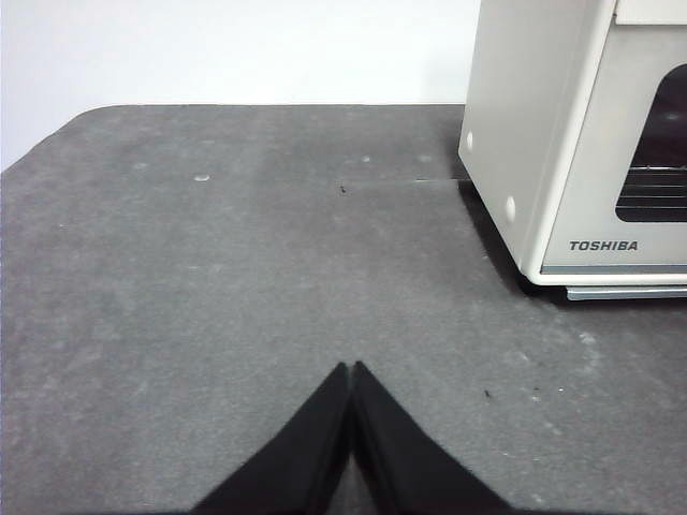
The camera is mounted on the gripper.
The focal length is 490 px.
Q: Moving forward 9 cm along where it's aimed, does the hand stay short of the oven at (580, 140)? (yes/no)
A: yes
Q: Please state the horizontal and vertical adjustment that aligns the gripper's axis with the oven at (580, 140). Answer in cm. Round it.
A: Adjust 12 cm right and 4 cm up.
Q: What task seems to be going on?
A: No clear task is under way, as the gripper is empty over a mostly bare dark surface.
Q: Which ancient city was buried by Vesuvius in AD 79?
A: Pompeii was buried by the eruption of Mount Vesuvius in AD 79, along with nearby towns such as Herculaneum.
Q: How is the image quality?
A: The surface and appliance are fairly sharp and evenly lit, while the gripper tips at the bottom are dark and blurry and the background is bright white.
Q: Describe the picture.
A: A dark gripper points over a worn, speckled dark grey surface, with a white Toshiba appliance with a dark window partly visible at the upper right and a plain white background behind.
